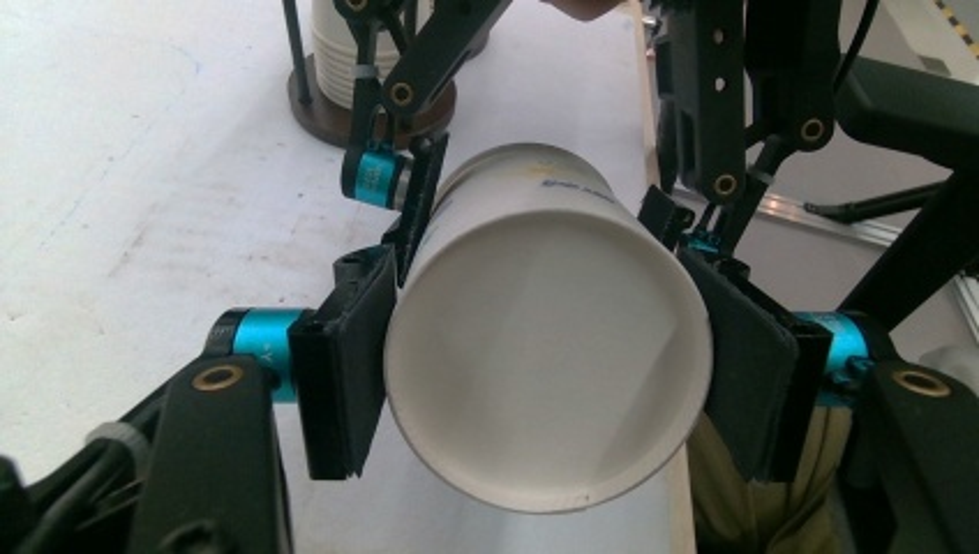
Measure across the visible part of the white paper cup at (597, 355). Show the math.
Actual span ≈ 5.4 cm
Opposite edges: (409, 279), (704, 399)
Apparent span = √((704 − 409)² + (399 − 279)²) = 318 px
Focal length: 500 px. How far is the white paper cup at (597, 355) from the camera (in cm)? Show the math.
Distance = focal length × actual span / apparent span = 500 × 5.4 / 318 = 8.5 cm
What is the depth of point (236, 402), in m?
0.063
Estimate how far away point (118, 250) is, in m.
0.242
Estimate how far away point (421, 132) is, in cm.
30.9
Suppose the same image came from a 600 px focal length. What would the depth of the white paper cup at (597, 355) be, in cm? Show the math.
Distance = focal length × actual span / apparent span = 600 × 5.4 / 318 = 10.2 cm
